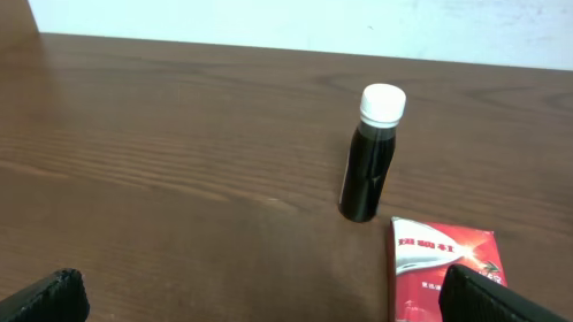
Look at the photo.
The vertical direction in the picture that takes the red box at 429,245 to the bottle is up.
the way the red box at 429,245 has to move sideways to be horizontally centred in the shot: left.
